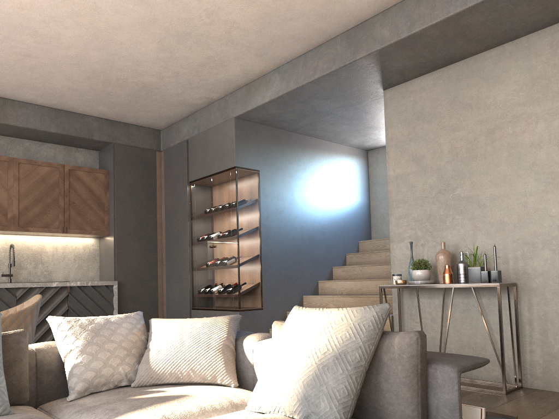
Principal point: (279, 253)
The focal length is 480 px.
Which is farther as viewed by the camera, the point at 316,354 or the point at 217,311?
the point at 217,311

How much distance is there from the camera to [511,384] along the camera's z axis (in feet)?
12.4

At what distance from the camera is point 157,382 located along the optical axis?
2.34 m

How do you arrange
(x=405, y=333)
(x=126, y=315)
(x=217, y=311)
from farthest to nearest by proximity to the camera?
1. (x=217, y=311)
2. (x=126, y=315)
3. (x=405, y=333)

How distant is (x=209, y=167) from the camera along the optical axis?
5820mm

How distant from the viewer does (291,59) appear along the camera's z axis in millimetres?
4726

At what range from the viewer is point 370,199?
276 inches

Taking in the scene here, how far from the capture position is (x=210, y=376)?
2.34 m

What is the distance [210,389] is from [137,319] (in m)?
0.66

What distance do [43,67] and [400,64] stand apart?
11.3 ft

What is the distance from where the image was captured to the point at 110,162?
20.7 ft

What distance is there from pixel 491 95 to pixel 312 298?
9.71 ft

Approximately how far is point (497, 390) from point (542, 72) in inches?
96.8

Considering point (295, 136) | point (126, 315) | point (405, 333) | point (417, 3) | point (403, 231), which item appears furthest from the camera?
point (295, 136)

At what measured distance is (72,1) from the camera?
367cm

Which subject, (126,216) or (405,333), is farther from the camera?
(126,216)

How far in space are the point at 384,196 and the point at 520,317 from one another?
131 inches

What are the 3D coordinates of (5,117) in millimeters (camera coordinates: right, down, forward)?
(-3100, -1542, 5459)

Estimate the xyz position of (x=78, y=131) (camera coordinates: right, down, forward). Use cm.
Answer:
(-250, -152, 599)

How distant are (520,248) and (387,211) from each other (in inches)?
120

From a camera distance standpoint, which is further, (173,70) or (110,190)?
(110,190)

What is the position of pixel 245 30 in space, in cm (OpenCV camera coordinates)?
(-29, -193, 416)

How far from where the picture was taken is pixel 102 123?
6200mm
